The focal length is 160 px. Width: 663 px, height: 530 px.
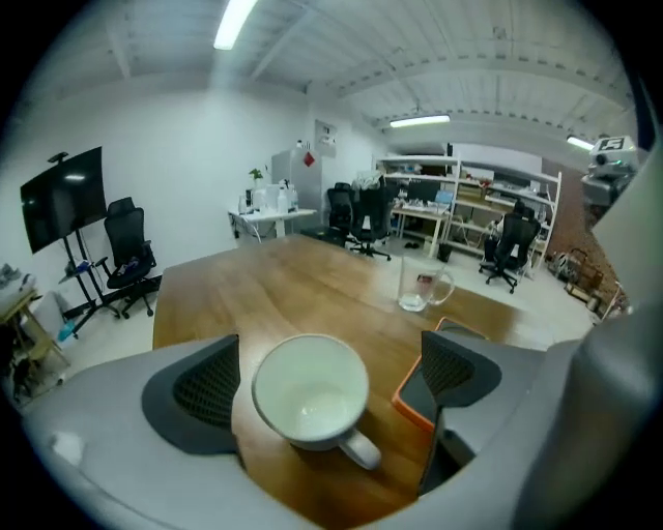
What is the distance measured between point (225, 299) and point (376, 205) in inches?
71.45

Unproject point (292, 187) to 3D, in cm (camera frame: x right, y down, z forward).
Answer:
(-39.1, -69.1, 137.2)

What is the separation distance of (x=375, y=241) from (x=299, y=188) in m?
1.22

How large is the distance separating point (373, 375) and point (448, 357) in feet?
0.45

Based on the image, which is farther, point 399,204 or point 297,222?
point 399,204

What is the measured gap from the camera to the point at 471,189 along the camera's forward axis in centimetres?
219.1

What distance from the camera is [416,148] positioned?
358.5 centimetres

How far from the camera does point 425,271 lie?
0.814 feet

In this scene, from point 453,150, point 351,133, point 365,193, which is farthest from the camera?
point 453,150

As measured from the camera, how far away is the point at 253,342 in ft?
0.71

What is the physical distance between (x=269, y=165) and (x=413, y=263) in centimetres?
243.0

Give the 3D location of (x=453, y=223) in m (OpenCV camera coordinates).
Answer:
(2.357, -0.752, 2.622)

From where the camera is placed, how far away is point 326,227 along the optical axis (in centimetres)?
201.0

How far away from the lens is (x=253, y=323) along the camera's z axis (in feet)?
0.83

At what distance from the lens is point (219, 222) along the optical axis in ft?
5.77

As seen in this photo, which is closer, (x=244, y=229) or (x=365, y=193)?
(x=365, y=193)

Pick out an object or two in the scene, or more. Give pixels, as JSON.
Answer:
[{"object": "clear glass mug", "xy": [421, 284]}, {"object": "white cup", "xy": [310, 391]}]

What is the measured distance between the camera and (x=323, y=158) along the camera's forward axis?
238.7 cm
